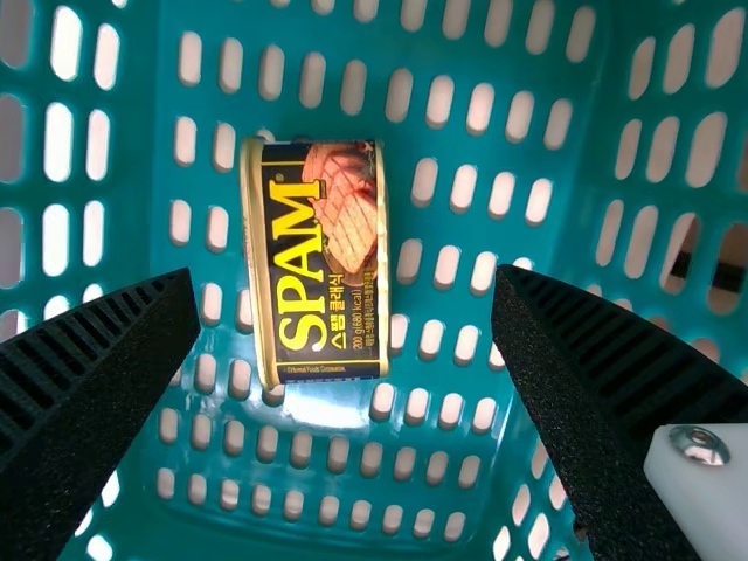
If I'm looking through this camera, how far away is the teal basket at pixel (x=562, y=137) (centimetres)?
Around 20.2 centimetres.
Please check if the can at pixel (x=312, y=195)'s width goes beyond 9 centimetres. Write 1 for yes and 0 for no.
0
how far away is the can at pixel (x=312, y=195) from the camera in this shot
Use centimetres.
Around 15.9 centimetres.
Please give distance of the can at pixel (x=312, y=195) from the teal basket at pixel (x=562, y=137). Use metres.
Around 0.119 metres.
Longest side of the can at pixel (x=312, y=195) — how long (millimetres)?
Around 88 millimetres.
